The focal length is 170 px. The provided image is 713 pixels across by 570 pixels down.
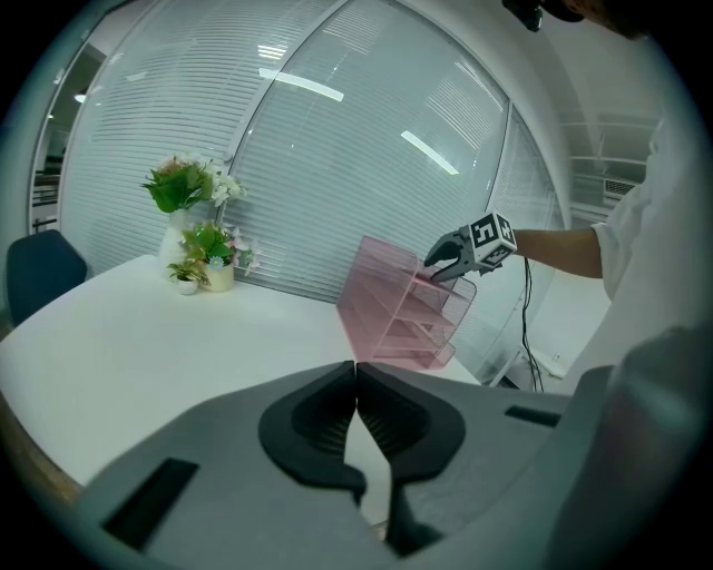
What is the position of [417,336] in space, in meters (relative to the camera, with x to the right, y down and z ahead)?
(0.169, 0.152, 0.444)

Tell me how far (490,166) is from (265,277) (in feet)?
3.969

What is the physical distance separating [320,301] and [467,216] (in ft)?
2.600

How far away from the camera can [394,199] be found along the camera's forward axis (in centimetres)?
58.4

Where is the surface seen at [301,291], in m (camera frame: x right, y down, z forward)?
(-0.204, 0.031, 0.598)

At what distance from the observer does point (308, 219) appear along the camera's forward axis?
52.3 centimetres

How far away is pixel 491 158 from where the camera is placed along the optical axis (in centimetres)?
64.1

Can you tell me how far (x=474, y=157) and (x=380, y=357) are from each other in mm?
980

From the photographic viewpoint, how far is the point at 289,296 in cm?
54.3

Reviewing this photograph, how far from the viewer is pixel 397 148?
0.514 meters

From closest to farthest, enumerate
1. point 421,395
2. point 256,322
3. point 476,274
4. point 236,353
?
point 421,395
point 236,353
point 256,322
point 476,274

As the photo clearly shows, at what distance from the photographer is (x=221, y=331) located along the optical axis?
11.42 inches

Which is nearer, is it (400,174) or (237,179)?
(237,179)

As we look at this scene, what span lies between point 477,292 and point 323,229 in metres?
0.993

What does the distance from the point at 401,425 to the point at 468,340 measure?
1.390 m

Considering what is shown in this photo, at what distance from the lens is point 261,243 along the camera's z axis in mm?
502

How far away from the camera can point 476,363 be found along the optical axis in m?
1.355

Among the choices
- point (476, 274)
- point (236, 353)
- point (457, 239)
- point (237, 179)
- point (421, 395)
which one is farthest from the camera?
point (476, 274)

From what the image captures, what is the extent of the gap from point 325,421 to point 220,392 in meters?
0.243

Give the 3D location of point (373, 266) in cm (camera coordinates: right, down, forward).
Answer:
(4.5, -4.3, 44.3)

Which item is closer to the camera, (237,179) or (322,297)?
(237,179)

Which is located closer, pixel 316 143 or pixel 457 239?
pixel 457 239

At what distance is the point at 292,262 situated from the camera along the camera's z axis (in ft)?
1.817
